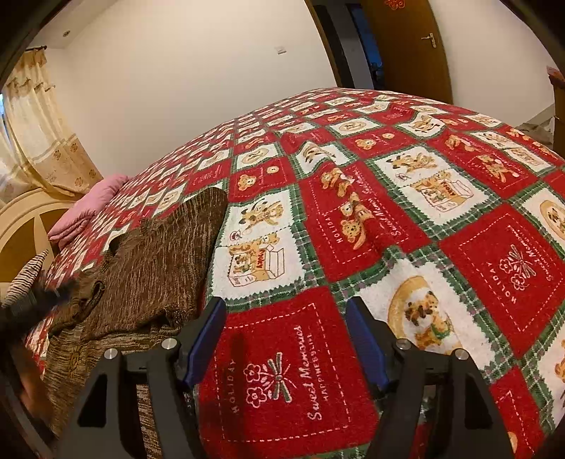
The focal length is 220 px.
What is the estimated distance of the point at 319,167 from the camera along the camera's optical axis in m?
0.236

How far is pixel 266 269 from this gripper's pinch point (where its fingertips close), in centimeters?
3.5

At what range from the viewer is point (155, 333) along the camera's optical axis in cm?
12.9

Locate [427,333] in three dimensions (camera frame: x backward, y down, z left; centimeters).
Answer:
(-7.8, 4.2, -6.7)

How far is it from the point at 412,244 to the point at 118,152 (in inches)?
87.83

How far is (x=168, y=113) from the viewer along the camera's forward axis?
145.6 cm

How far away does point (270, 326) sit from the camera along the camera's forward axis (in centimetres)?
12.2

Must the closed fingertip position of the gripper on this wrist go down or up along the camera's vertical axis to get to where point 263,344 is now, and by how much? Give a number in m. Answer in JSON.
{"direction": "down", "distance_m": 0.021}

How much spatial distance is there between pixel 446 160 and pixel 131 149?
2.174m

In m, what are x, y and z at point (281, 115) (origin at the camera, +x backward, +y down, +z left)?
(-0.588, -0.392, 0.007)

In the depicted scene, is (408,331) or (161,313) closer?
(408,331)

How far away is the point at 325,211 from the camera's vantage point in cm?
18.1

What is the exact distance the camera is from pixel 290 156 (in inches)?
11.96

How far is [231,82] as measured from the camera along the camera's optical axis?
1.482 m

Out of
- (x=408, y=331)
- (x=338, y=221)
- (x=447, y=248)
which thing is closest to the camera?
(x=408, y=331)

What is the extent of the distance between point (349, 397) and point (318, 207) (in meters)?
0.152

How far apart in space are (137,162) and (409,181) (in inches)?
84.12

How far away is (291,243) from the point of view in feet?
0.548

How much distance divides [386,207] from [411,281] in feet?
0.258

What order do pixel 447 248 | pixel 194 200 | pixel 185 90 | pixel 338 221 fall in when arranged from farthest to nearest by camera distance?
pixel 185 90
pixel 194 200
pixel 338 221
pixel 447 248

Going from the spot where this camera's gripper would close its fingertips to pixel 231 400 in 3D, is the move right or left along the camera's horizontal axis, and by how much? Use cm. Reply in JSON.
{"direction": "left", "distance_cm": 3.0}

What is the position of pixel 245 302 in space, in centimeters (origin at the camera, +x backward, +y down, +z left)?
(-14.0, 4.0, 2.6)

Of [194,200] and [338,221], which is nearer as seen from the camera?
[338,221]

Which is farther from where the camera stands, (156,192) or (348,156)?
(156,192)

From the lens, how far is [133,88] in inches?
46.62

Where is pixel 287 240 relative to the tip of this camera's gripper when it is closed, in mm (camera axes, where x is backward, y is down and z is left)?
(-42, -39, -1)

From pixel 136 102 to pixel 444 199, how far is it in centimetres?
218.9
